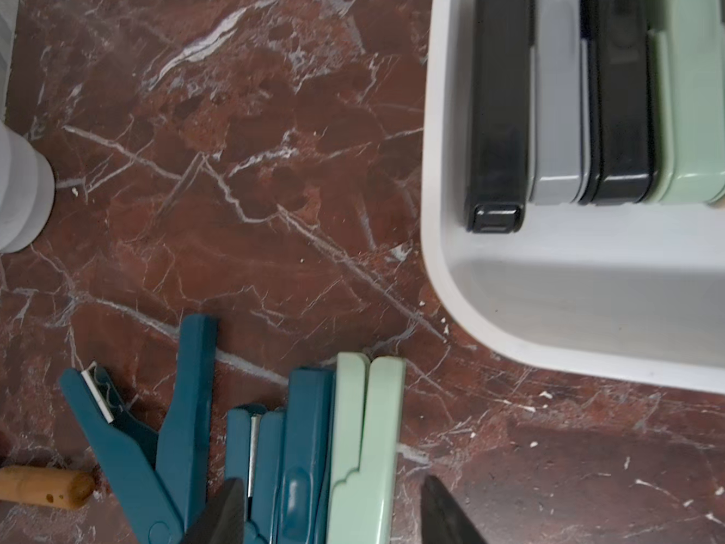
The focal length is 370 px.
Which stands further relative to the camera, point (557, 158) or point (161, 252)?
point (161, 252)

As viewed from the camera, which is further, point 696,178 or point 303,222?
point 303,222

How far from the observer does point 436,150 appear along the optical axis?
0.536 feet

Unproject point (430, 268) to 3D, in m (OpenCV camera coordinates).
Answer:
(0.027, -0.001, 0.155)

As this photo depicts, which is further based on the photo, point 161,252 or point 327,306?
point 161,252

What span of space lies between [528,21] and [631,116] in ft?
0.223

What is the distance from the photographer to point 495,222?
0.652 feet

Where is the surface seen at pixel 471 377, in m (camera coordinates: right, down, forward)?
(0.061, 0.057, 0.213)

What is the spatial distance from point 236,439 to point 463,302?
15.1cm

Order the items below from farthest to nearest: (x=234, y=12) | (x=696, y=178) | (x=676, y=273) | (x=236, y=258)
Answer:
1. (x=234, y=12)
2. (x=236, y=258)
3. (x=676, y=273)
4. (x=696, y=178)

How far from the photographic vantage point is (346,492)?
19.1 cm

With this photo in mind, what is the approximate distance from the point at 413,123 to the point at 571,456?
0.661 feet

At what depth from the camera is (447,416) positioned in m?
0.212

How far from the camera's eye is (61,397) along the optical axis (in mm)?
262

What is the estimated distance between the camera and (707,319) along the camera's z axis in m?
0.195

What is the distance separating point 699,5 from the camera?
18.9 cm

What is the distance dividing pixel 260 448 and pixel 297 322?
0.247 feet

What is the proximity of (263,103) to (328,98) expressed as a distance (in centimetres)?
5.0

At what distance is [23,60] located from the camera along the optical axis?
33.2 centimetres

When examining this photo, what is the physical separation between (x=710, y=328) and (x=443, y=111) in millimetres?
164

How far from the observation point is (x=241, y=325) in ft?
0.805

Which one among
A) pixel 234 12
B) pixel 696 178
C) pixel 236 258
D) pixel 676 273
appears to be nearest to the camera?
pixel 696 178

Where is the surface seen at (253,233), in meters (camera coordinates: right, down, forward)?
(-0.078, -0.025, 0.255)
